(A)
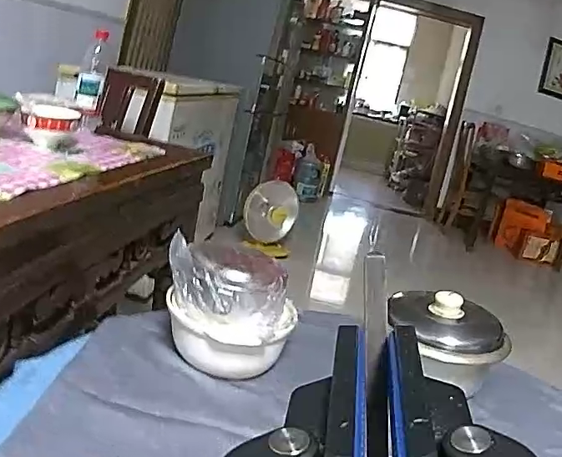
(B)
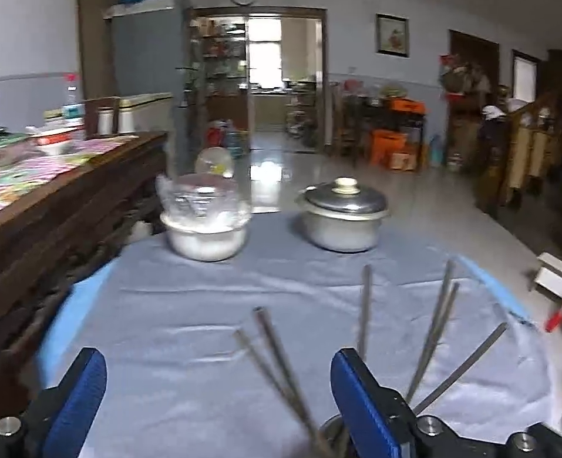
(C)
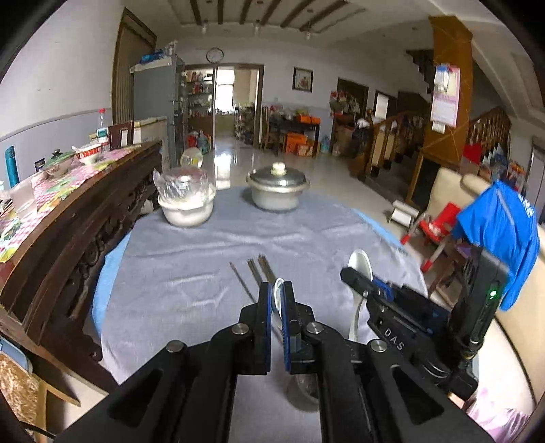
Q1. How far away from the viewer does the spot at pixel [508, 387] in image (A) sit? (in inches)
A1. 29.7 in

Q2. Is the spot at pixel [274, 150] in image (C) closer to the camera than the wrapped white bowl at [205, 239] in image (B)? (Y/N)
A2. N

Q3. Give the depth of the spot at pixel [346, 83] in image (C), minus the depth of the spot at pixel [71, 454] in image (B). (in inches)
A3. 153.0 in

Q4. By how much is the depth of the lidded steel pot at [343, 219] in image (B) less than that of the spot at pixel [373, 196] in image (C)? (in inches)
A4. 73.4 in

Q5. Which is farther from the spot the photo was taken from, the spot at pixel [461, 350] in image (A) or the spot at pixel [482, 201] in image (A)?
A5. the spot at pixel [482, 201] in image (A)

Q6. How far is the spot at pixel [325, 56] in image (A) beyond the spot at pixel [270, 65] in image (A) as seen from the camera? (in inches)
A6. 58.9 in

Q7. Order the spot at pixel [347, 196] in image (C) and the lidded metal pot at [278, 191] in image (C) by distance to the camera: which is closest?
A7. the lidded metal pot at [278, 191] in image (C)

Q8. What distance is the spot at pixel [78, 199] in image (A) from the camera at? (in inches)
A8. 24.4 in

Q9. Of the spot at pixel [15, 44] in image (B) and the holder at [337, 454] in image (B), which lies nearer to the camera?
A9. the holder at [337, 454] in image (B)

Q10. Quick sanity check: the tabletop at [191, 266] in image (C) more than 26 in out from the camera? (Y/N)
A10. N

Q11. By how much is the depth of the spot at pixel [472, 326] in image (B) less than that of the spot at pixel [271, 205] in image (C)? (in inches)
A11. 5.0 in

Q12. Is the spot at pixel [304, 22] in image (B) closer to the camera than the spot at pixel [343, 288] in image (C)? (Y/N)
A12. N

